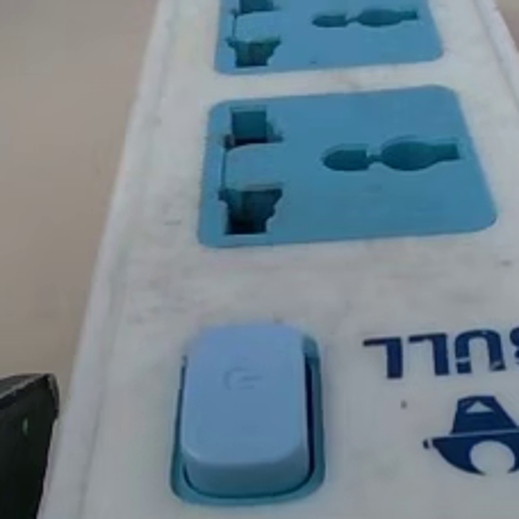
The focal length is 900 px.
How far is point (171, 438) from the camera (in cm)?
7.6
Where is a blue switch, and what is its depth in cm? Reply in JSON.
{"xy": [249, 431], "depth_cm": 7.2}
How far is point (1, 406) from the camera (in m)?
0.081
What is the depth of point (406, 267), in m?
0.090
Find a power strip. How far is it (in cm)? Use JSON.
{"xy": [379, 501], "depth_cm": 7.0}
